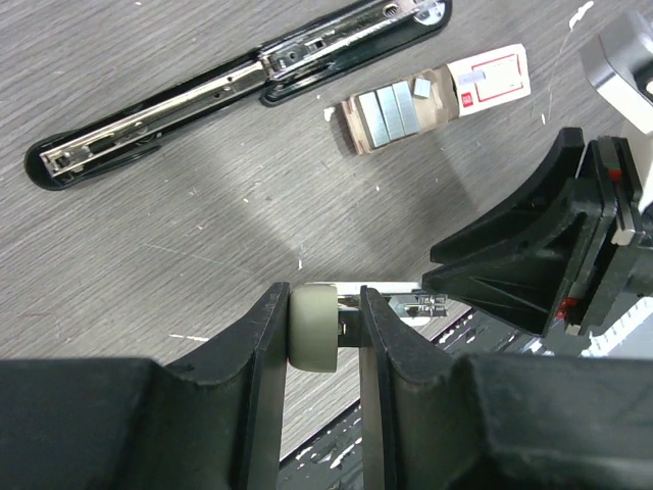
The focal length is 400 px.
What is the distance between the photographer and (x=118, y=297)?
0.824 feet

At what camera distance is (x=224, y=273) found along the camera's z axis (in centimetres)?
26.8

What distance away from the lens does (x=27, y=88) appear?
22.4cm

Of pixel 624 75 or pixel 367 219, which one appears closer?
pixel 624 75

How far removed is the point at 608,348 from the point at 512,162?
0.685 feet

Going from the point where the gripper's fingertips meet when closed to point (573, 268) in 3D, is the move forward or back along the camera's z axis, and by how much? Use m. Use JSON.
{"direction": "forward", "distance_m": 0.048}

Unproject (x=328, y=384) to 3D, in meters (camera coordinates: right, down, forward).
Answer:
(0.001, 0.103, 0.299)

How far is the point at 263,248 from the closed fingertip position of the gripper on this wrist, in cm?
13.2

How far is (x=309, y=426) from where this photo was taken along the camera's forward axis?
29.9cm

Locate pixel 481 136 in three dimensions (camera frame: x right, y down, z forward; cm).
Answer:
(12.1, -8.7, 31.2)

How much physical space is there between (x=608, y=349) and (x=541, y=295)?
0.22 meters

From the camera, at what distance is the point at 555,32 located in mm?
320

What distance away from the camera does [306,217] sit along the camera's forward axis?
28.0cm

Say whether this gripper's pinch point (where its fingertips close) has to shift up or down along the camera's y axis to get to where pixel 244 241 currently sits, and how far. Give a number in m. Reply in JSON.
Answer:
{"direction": "up", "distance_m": 0.021}

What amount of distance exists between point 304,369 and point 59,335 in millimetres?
193

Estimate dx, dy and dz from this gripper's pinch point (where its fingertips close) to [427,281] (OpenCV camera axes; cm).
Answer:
(6.9, 0.6, 11.7)

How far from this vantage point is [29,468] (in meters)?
0.03

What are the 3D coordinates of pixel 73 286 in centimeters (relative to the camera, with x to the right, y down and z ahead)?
(-15.5, 2.4, 24.3)

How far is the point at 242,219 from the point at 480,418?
0.24 meters

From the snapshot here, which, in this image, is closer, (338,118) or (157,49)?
(157,49)

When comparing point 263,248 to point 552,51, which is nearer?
point 263,248

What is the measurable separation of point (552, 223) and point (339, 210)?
138 mm

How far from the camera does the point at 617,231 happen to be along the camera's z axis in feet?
0.56

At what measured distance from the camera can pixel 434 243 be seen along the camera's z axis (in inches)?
12.25

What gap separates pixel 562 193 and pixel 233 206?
0.19 meters

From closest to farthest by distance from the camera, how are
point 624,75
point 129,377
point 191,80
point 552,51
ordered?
point 129,377
point 624,75
point 191,80
point 552,51

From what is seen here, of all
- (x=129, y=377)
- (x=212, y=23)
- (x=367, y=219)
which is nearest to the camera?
(x=129, y=377)
